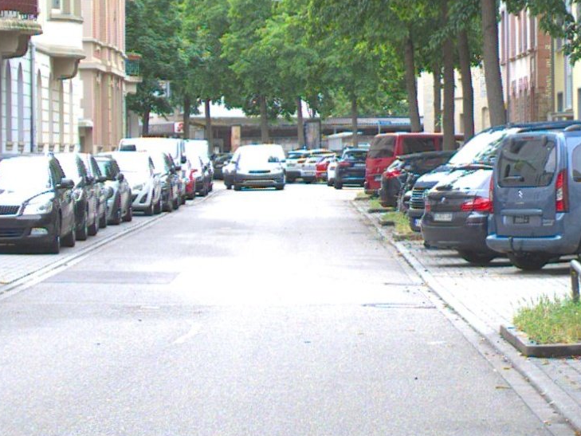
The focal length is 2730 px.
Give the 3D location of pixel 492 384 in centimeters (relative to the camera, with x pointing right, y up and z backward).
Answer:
(135, -111, -1824)

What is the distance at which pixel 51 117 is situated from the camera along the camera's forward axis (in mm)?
67221

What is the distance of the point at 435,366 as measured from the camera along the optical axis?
64.5 ft

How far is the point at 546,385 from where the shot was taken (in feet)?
60.1

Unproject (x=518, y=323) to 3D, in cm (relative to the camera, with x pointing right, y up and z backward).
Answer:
(212, -97, -2541)

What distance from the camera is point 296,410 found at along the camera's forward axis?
16.3 meters

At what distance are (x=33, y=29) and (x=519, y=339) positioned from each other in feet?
126

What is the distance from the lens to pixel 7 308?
2647cm

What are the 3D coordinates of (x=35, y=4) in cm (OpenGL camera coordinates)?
(-569, 473, -6099)

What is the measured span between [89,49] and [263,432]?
59773 mm

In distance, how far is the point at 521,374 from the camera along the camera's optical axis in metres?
19.2

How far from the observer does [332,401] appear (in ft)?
55.4

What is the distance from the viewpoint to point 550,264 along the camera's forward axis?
115ft

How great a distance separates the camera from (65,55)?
71.4 meters
